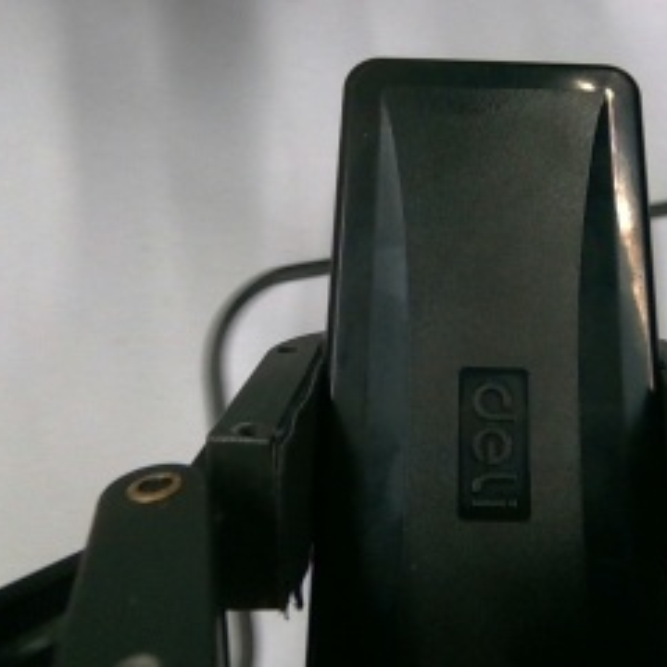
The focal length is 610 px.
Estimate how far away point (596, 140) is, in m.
0.086
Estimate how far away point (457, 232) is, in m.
0.084
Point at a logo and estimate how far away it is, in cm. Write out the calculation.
Pixel: (496, 418)
Opposite edges: (494, 371), (494, 518)
Size in pixels = 518 - 371 = 147 px
True size ≈ 1.8 cm
Depth = focal length * true size / size in pixels = 610 * 1.8 / 147 = 7.5 cm
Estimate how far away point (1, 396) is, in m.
0.118
